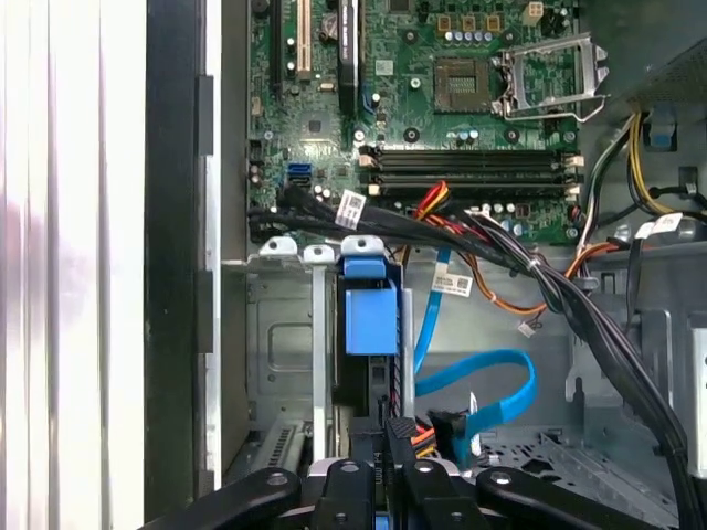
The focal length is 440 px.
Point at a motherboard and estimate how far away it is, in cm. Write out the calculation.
Pixel: (379, 96)
Edges: (250, 122), (577, 122)
Size in pixels = 577 − 250 = 327 px
Actual size ≈ 24.2 cm
Distance from the camera = focal length × actual size ÷ size in pixels = 440 × 24.2 ÷ 327 = 32.6 cm
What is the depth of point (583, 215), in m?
0.32
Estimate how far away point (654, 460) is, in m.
0.25
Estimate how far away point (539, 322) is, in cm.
32.9
